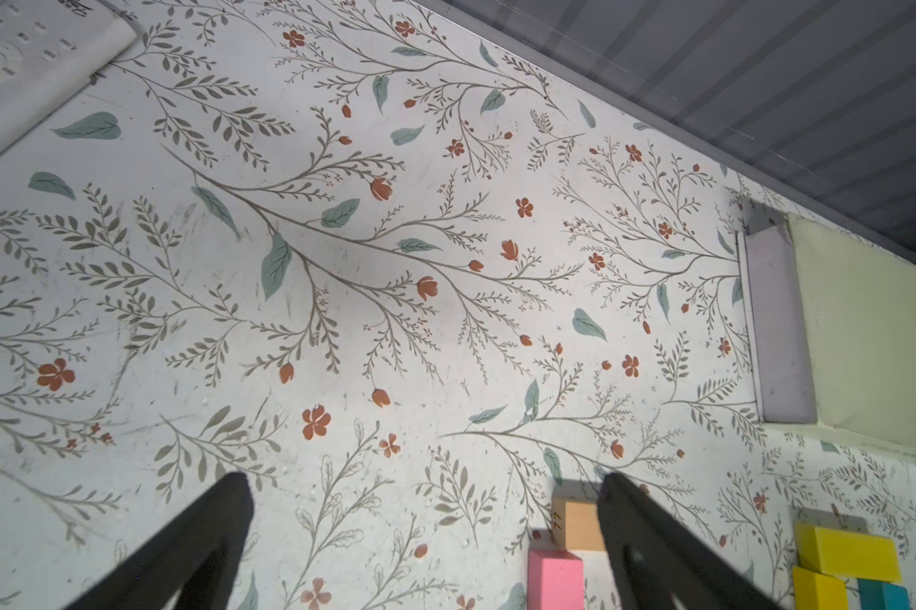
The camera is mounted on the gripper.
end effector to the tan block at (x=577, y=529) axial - 0.073 m
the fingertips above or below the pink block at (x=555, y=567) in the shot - above
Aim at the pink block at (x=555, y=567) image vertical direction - down
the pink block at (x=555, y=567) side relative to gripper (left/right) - right
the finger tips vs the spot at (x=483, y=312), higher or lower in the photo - lower
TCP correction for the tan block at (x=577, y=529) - 0.094 m to the right, 0.138 m down
